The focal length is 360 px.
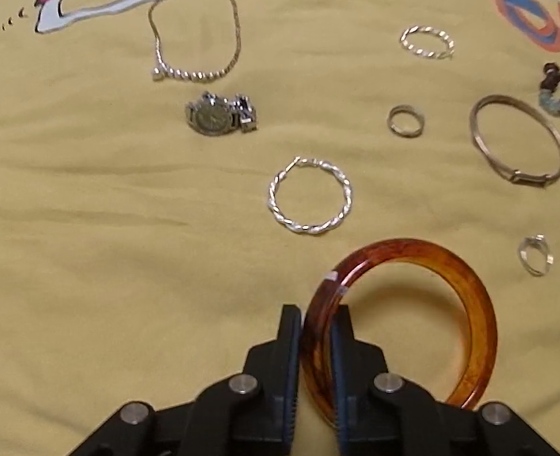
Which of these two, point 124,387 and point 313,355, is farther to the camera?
point 124,387

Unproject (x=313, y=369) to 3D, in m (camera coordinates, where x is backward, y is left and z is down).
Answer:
(-0.110, -0.011, 0.047)

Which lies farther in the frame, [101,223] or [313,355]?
[101,223]

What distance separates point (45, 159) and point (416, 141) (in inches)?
8.90

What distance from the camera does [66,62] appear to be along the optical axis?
24.0 cm

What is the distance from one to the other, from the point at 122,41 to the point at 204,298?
22.5cm

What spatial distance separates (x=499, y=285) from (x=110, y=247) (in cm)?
18.4

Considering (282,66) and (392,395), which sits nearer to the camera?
(392,395)

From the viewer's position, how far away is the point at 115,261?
156 millimetres

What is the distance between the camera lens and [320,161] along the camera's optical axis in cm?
17.2

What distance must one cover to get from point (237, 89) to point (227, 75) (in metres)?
0.02

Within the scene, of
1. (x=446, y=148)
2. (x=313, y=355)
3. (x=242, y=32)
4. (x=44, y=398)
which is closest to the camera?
(x=313, y=355)

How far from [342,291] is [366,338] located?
0.03 metres

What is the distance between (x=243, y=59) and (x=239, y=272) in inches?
5.60

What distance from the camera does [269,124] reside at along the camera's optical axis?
7.28 inches

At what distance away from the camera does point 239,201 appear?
0.17 metres

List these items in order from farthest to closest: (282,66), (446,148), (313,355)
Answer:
(282,66) → (446,148) → (313,355)

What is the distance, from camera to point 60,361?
0.14 m

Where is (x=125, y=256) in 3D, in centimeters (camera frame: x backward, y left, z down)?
(-15.7, 7.4, 1.4)

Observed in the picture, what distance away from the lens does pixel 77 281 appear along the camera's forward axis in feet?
0.50

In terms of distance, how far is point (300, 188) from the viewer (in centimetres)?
16.6

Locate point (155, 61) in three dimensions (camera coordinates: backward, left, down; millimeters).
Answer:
(-219, 91, -115)

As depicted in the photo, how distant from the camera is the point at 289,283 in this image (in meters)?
0.14
